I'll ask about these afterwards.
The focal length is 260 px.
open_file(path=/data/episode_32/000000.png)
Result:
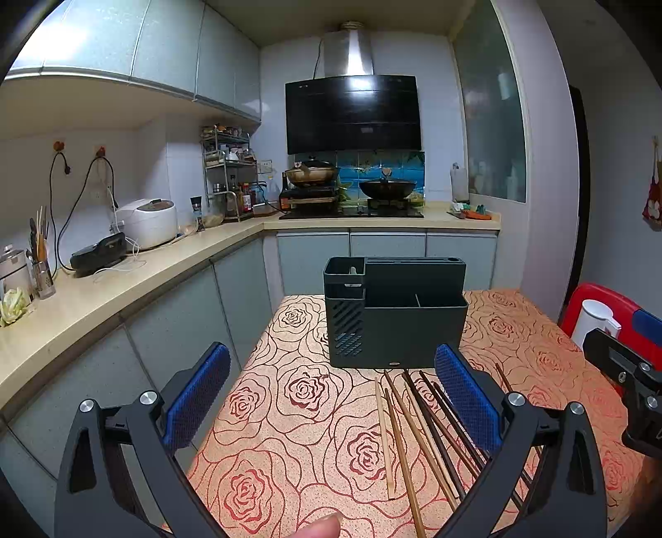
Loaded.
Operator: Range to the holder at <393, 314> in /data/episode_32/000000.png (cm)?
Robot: 34.3 cm
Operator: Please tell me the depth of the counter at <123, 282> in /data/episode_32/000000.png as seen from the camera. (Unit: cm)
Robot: 52.1 cm
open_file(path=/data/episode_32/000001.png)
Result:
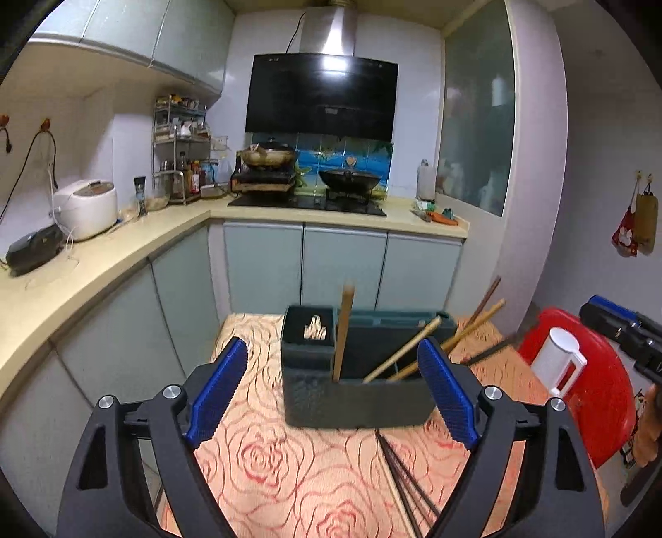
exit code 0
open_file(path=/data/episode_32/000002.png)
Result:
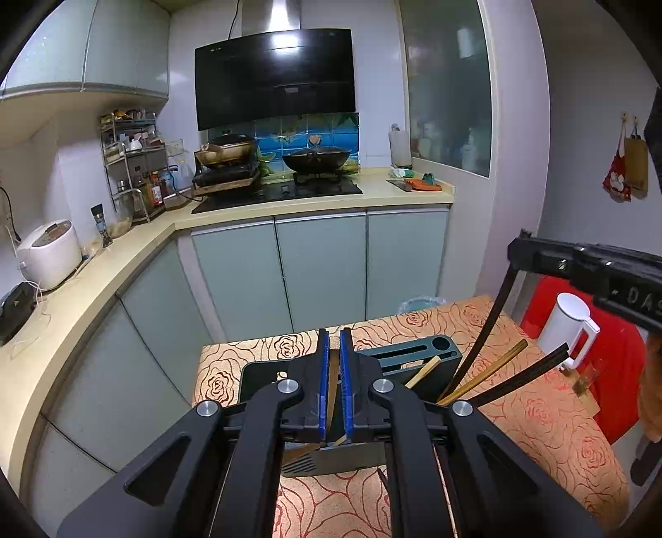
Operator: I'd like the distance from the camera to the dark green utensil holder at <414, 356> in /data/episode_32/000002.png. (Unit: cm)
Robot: 22.3 cm
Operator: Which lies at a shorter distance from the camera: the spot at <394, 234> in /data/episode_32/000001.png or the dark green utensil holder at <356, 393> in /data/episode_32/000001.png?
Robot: the dark green utensil holder at <356, 393> in /data/episode_32/000001.png
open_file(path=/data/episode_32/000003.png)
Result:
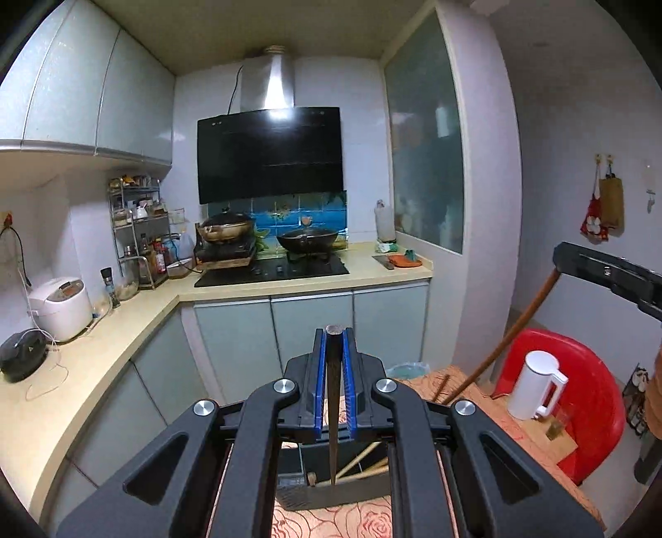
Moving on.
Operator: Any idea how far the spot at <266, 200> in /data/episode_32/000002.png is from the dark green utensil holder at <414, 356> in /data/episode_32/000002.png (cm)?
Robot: 92.7 cm
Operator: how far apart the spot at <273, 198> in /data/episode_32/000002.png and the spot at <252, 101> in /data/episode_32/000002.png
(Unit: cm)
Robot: 59.6 cm
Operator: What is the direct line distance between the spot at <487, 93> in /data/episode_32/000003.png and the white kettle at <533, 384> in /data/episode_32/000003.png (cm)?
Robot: 107.4 cm
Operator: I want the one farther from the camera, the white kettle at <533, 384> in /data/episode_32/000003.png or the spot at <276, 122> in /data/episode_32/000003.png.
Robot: the spot at <276, 122> in /data/episode_32/000003.png
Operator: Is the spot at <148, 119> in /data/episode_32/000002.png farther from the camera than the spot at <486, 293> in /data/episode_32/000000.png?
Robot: yep
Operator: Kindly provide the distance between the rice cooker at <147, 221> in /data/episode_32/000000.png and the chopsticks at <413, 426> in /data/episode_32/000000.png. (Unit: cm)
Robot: 108.6 cm
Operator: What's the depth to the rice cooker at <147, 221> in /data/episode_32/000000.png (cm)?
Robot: 82.0 cm
